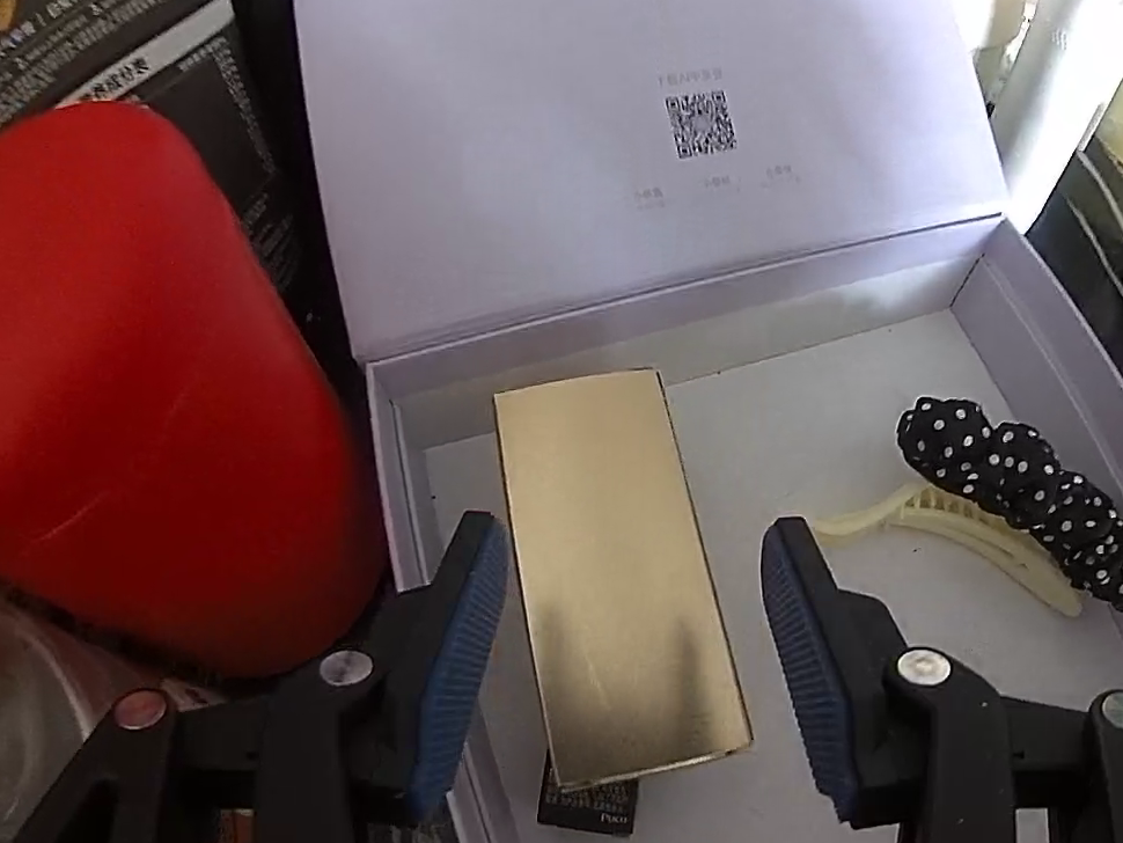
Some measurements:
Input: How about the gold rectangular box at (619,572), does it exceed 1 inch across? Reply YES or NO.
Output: YES
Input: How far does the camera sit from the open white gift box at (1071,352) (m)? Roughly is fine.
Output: 0.21 meters
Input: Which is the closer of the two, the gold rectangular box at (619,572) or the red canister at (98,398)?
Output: the red canister
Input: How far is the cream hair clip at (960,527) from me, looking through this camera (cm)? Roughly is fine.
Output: 21 centimeters
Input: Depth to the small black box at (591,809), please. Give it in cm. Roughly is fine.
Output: 16 centimeters
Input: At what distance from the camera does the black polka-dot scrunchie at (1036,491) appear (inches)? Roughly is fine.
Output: 7 inches
